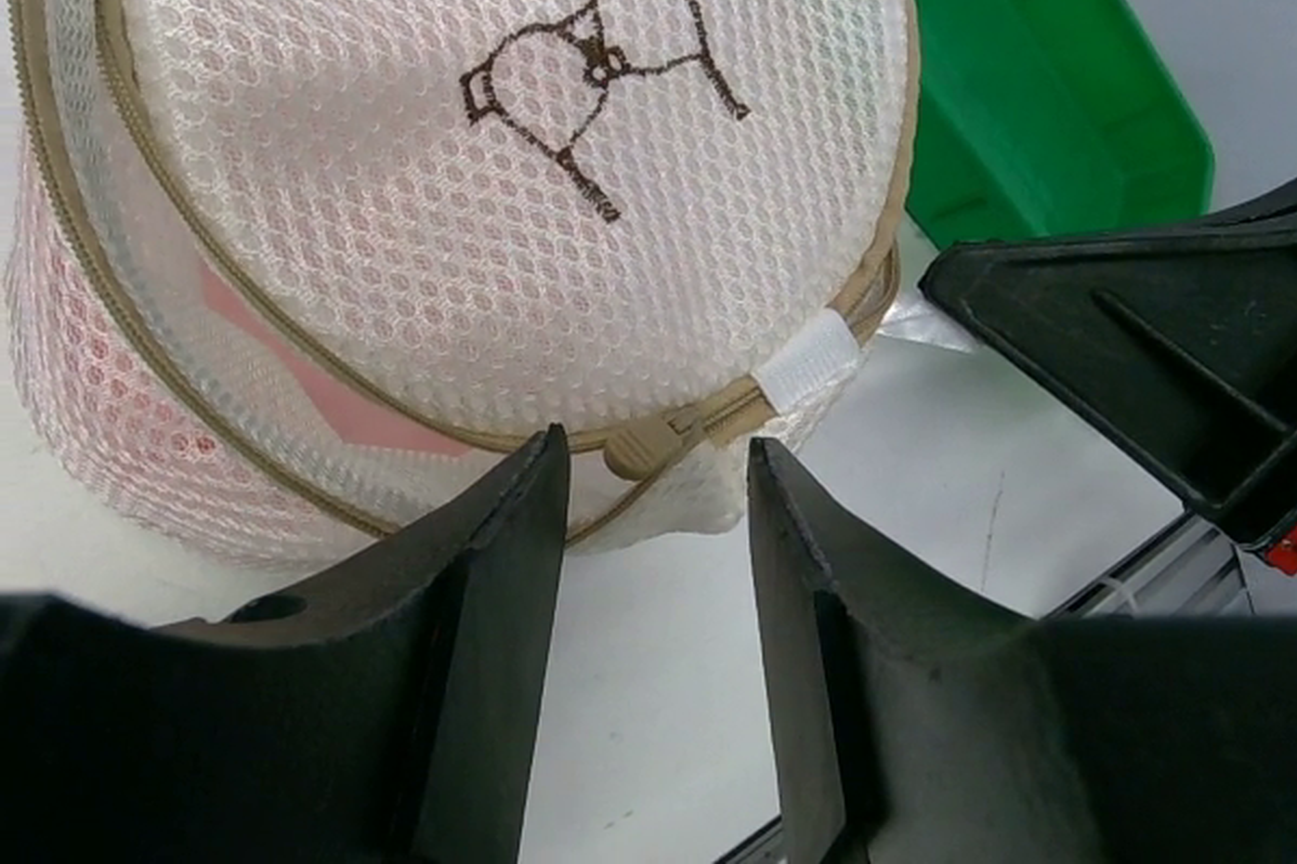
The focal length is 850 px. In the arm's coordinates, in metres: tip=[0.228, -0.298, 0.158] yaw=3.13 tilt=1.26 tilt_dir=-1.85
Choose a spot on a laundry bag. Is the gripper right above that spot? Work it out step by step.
Laundry bag: at (449, 139)
Where the gripper would land: (591, 463)
Error right in the image ~ -0.039 m
Error up in the image ~ 0.053 m
Image right, in the arm's axes = (cos(yaw), sin(yaw)) = (cos(3.13), sin(3.13)) = (-1.000, 0.012)
Image up, in the arm's axes = (-sin(yaw), cos(yaw)) = (-0.012, -1.000)
Move = error right * image right + error up * image up = -0.039 * (-1.000, 0.012) + 0.053 * (-0.012, -1.000) = (0.038, -0.053) m
New position = tip + move = (0.228, -0.298) + (0.038, -0.053) = (0.266, -0.351) m
Distance to move = sqrt(0.038**2 + (-0.053)**2) = 0.065 m
Lined up (within 0.02 m)? 0.065 >= 0.02, so no
